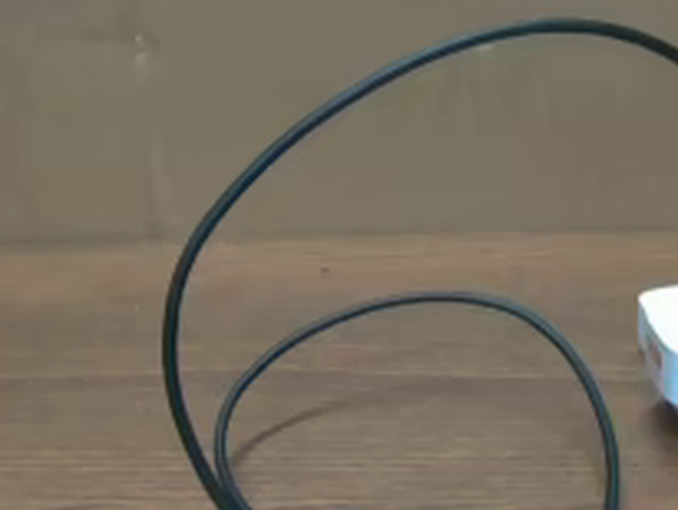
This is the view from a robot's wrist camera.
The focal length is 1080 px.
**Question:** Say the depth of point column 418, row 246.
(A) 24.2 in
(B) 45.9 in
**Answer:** A

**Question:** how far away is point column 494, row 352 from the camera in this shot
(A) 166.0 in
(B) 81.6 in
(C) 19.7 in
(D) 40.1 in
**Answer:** C

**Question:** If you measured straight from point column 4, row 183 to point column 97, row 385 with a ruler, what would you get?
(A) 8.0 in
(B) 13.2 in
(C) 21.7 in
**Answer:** A

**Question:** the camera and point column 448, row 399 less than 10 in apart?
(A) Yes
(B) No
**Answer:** B

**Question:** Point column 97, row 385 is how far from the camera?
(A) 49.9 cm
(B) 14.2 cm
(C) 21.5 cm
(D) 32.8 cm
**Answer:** A

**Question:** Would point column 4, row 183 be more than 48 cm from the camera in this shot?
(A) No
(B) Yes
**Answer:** B

